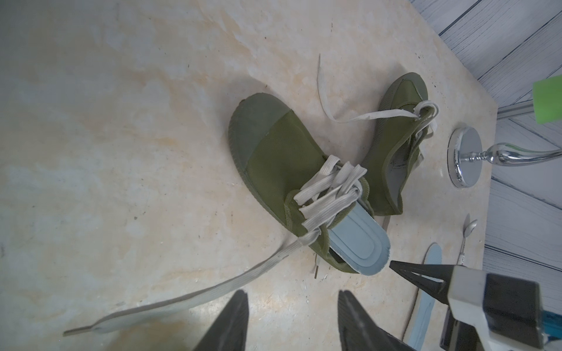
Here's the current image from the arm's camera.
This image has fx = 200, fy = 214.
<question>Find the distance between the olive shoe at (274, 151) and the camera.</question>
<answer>From the viewpoint of this photo, the olive shoe at (274, 151) is 21.1 cm away.</answer>
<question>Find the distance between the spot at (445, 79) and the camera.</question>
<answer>From the viewpoint of this photo, the spot at (445, 79) is 47.4 cm away.</answer>
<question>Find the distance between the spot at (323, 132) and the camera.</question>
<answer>From the viewpoint of this photo, the spot at (323, 132) is 29.6 cm away.</answer>
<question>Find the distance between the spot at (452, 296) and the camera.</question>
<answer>From the viewpoint of this photo, the spot at (452, 296) is 14.0 cm away.</answer>
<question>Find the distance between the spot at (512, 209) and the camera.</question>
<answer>From the viewpoint of this photo, the spot at (512, 209) is 62.1 cm away.</answer>
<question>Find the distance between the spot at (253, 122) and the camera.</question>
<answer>From the viewpoint of this photo, the spot at (253, 122) is 20.7 cm away.</answer>
